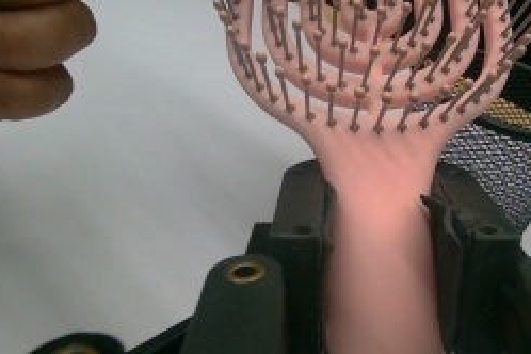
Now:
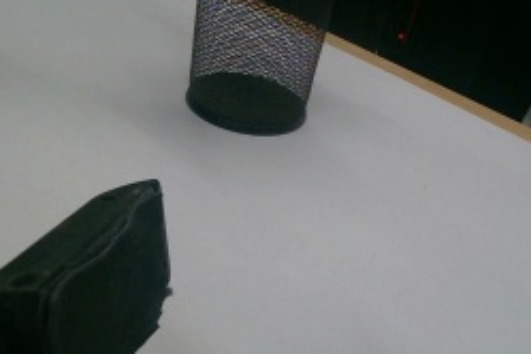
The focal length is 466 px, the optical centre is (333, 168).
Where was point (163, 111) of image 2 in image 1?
hidden
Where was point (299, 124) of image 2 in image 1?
hidden
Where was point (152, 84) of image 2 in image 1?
hidden
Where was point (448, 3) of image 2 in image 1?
out of view
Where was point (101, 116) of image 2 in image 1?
hidden
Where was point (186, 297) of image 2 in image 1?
out of view
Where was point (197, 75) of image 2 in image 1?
hidden
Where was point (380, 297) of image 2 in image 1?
out of view
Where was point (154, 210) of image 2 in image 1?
on the gripper
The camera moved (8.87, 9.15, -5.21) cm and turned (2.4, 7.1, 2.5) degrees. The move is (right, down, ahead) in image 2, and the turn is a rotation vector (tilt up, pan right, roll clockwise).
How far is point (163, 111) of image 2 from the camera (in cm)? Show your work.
Match in image 1: hidden, so can't triangulate
Depth ≈ 29.1 cm
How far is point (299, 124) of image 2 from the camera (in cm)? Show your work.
Match in image 1: hidden, so can't triangulate
Depth ≈ 32.0 cm
